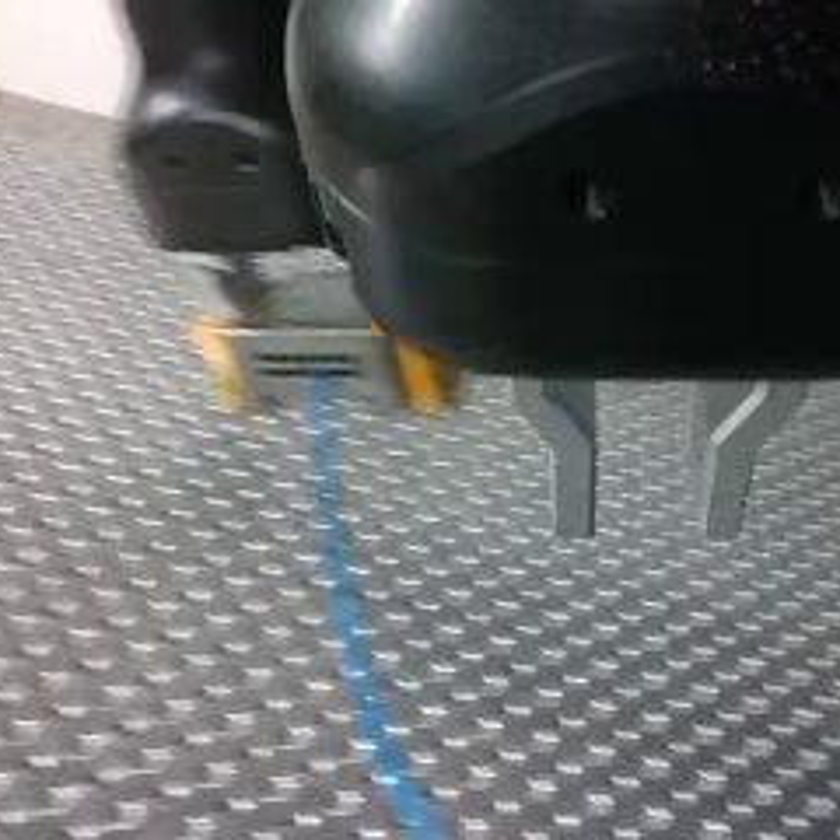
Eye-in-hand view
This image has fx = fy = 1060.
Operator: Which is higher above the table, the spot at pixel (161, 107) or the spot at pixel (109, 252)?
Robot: the spot at pixel (161, 107)
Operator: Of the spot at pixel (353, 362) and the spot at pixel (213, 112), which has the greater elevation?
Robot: the spot at pixel (213, 112)
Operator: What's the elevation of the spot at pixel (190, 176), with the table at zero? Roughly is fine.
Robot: 7 in
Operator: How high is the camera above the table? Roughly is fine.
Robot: 12 in
